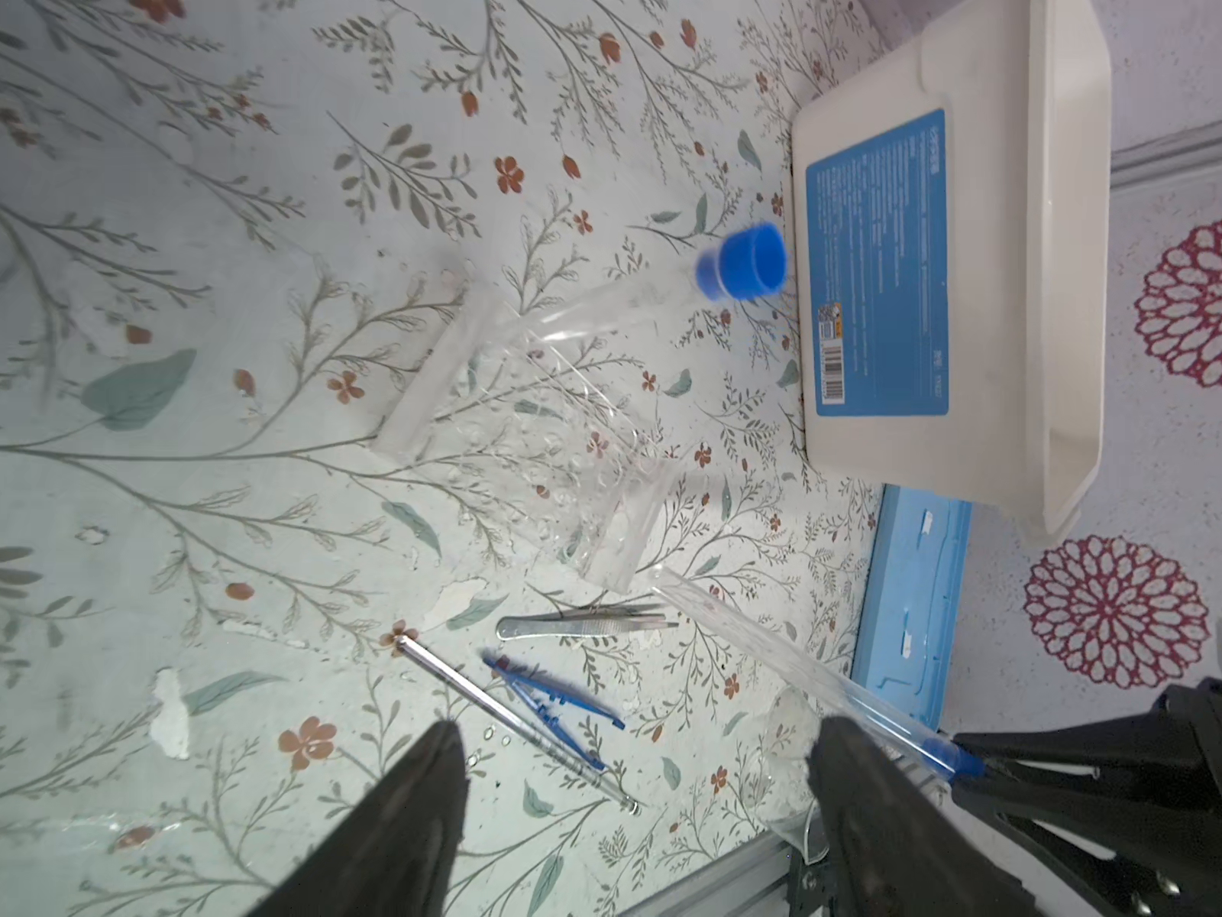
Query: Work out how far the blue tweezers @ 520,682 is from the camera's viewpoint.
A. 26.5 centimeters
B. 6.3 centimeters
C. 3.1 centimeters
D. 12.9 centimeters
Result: A
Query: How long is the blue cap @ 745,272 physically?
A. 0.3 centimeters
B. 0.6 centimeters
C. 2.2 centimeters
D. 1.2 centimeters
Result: C
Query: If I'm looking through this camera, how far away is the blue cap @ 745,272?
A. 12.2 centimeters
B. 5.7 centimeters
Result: A
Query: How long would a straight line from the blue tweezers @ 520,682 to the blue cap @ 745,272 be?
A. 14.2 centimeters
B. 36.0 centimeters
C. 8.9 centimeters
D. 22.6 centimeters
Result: D
